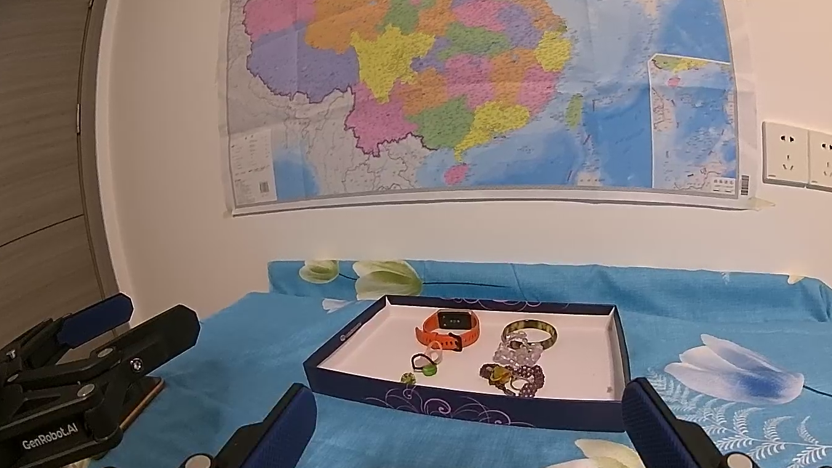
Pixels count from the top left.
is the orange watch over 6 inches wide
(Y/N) N.
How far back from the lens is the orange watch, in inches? 17.8
